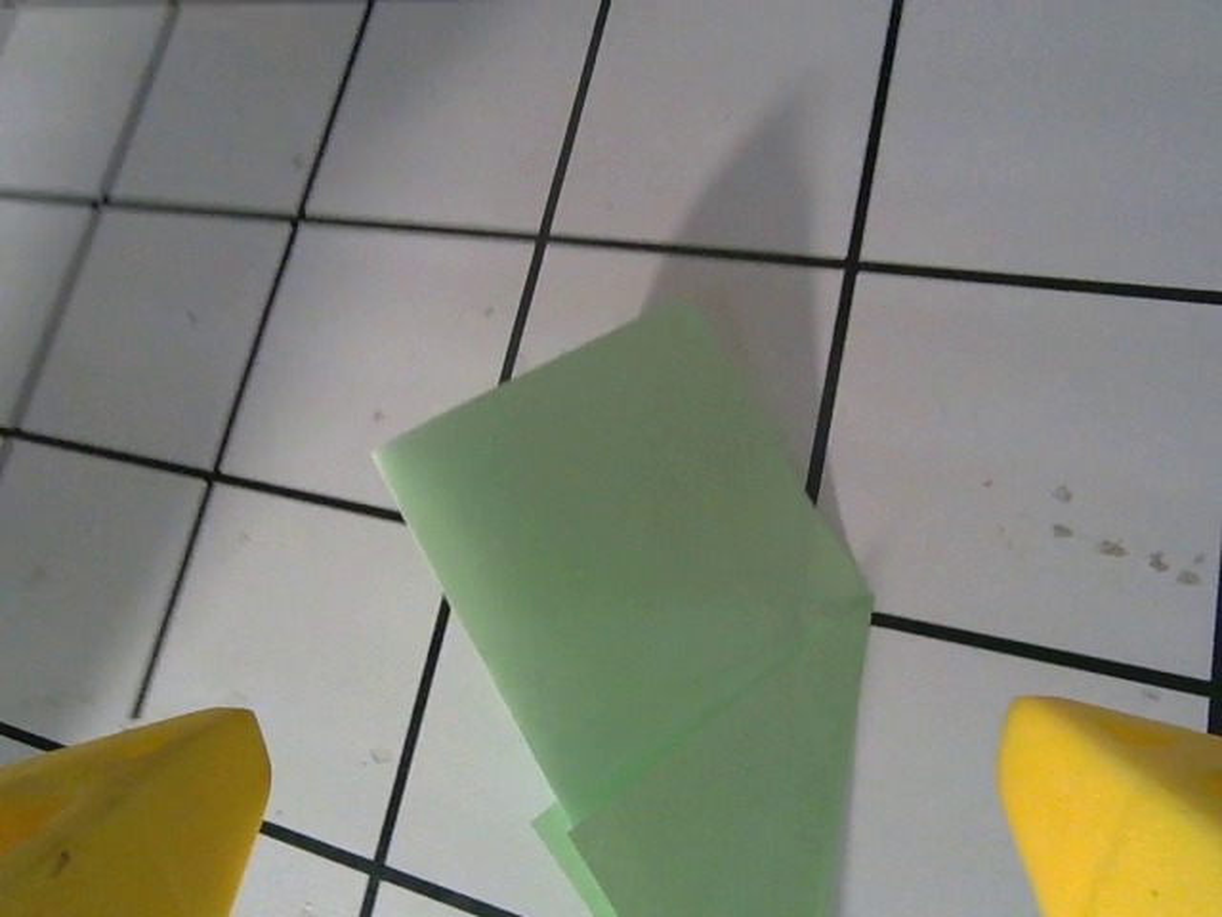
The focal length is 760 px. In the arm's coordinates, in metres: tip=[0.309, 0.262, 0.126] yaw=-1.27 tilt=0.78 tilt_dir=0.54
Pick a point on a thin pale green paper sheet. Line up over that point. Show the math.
Thin pale green paper sheet: pixel (659, 602)
Where the gripper would land: (723, 716)
Error right in the image ≈ -0.014 m
Error up in the image ≈ 0.028 m
Image right, in the arm's axes = (cos(yaw), sin(yaw)) = (cos(-1.27), sin(-1.27)) = (0.296, -0.955)
Image up, in the arm's axes = (-sin(yaw), cos(yaw)) = (0.955, 0.296)
Move = error right * image right + error up * image up = -0.014 * (0.296, -0.955) + 0.028 * (0.955, 0.296) = (0.023, 0.022) m
New position = tip + move = (0.309, 0.262) + (0.023, 0.022) = (0.332, 0.284) m
Distance to move = sqrt(0.023^2 + 0.022^2) = 0.032 m
Lined up before moving (within 0.02 m)? 0.032 >= 0.02, so no
